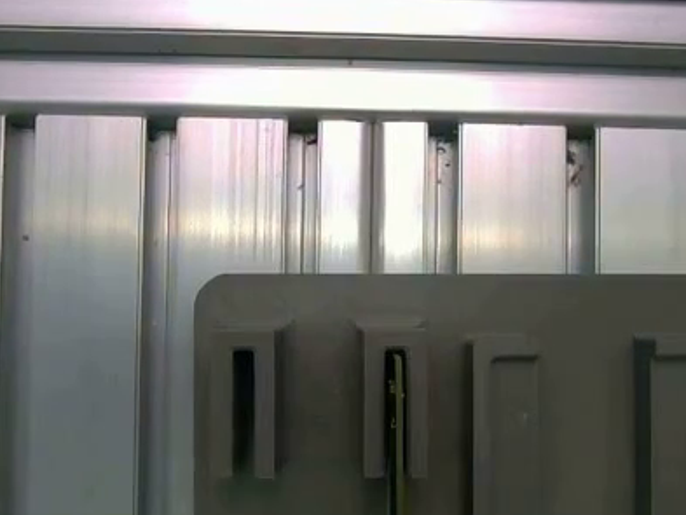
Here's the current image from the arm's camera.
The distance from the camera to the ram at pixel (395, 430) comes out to 16.8 cm.
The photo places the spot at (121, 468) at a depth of 18.9 cm.
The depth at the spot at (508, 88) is 20.1 cm.
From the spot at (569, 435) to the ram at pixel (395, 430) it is 5.2 cm.
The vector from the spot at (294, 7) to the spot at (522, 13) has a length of 6.5 cm.
